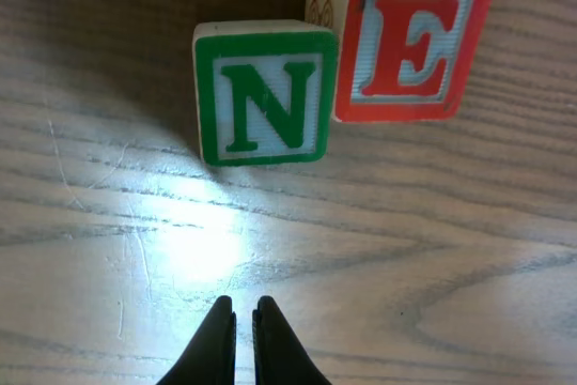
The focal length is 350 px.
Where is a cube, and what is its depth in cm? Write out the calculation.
Location: (265, 60)
Opposite edges: (197, 94), (332, 90)
Span in pixels = sqrt((332 - 197)^2 + (94 - 90)^2) = 135 px
Actual span ≈ 2.9 cm
Depth = focal length * actual span / span in pixels = 350 * 2.9 / 135 = 7.5 cm
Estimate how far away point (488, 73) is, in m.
0.108
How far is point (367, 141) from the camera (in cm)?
11.5
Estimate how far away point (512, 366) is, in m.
0.193
